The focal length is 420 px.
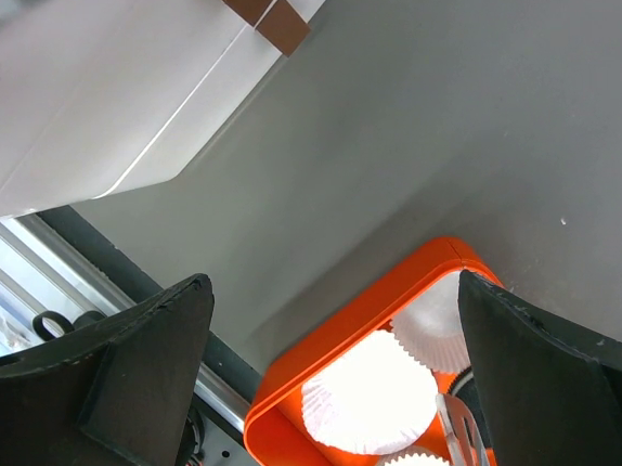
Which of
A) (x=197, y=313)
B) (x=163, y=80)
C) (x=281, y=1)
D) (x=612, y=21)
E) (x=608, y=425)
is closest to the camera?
(x=608, y=425)

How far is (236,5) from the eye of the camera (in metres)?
0.15

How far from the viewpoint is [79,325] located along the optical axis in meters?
0.32

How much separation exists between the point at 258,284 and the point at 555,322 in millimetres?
226

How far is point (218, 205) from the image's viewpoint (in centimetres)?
29.1

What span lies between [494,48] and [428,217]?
0.359 ft

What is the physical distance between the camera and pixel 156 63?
157 millimetres

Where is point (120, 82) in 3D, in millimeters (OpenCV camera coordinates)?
(-66, -52, 148)

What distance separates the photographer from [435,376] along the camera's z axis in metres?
0.28

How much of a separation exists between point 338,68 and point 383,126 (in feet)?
0.15

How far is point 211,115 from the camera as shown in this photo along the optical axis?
249 millimetres

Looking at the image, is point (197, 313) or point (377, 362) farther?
point (377, 362)

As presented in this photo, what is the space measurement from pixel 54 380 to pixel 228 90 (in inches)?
7.77

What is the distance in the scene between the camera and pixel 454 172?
26.5 centimetres

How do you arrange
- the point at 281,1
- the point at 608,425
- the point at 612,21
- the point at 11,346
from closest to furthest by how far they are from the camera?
the point at 608,425 → the point at 281,1 → the point at 612,21 → the point at 11,346

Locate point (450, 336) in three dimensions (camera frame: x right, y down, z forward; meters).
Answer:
(0.095, 0.071, 0.285)

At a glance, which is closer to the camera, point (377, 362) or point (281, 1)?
point (281, 1)

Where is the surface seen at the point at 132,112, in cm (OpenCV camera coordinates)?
(-7.2, -4.9, 17.2)

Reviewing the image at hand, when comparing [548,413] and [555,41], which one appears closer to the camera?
[548,413]

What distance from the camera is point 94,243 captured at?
1.046 ft

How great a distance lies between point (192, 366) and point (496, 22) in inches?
9.75

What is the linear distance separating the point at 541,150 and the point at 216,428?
303 mm

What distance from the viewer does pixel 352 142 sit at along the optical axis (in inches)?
10.62
